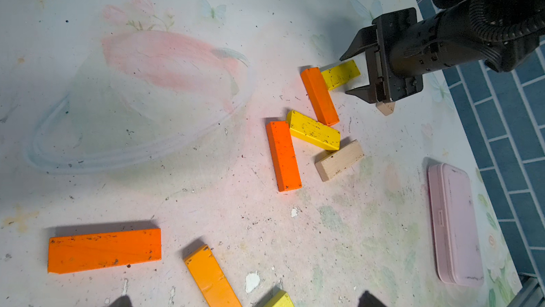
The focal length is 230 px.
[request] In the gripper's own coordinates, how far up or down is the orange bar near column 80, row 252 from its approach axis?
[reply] 6.4 cm down
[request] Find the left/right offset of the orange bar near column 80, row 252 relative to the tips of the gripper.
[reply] 14.3 cm to the left
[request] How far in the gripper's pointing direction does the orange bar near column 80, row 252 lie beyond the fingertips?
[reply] ~8.5 cm
